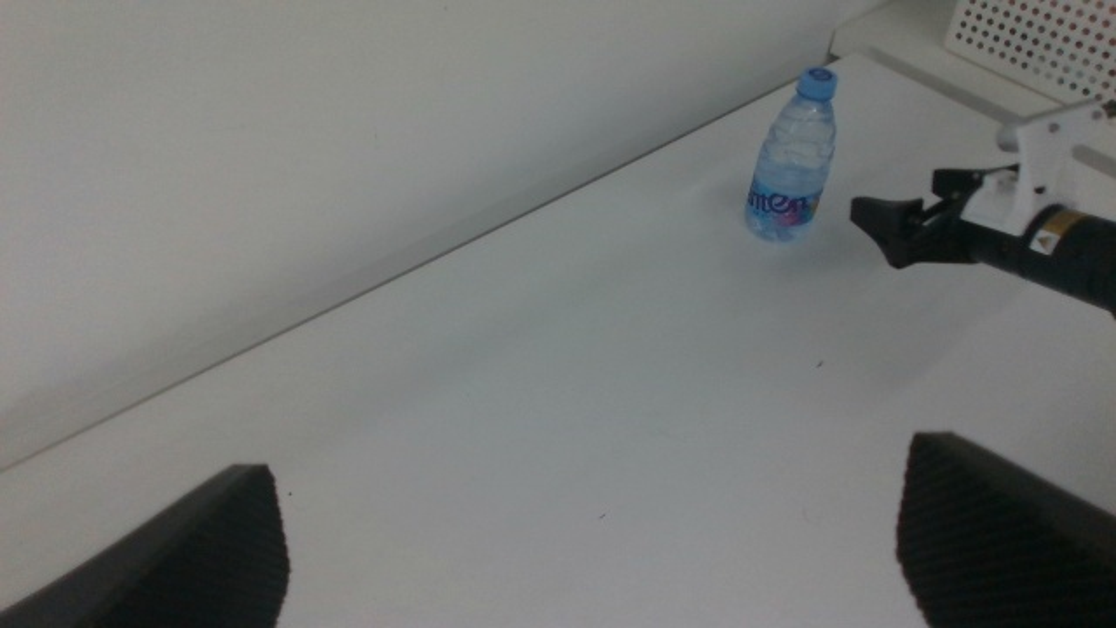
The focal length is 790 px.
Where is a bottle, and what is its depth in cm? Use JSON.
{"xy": [789, 157], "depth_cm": 68.7}
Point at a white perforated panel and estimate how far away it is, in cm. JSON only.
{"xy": [1029, 35], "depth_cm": 85.8}
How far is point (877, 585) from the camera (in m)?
0.521
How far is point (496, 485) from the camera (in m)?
0.567
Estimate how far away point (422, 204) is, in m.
0.746
